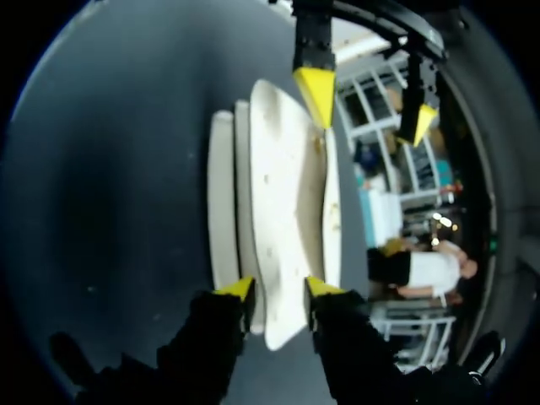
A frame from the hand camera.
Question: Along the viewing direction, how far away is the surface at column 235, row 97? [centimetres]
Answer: 18.2 centimetres

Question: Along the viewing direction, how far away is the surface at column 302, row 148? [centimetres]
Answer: 15.1 centimetres

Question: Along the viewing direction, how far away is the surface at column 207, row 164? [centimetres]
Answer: 14.9 centimetres

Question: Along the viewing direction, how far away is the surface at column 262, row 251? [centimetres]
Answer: 10.7 centimetres

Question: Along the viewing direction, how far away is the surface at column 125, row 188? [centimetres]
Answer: 9.2 centimetres

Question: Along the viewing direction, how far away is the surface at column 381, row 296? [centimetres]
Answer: 278.9 centimetres

